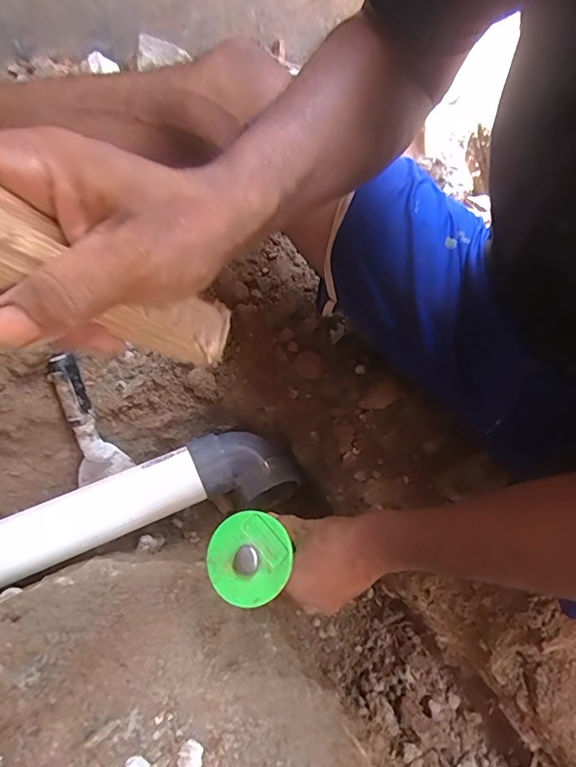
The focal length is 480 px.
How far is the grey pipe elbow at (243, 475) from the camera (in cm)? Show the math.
Opposite edges: (196, 470), (298, 470)
Real size ~ 14.1 cm
Apparent size = 298 - 196 = 102 px
Distance from the camera = focal length * real size / apparent size = 480 * 14.1 / 102 = 66.4 cm
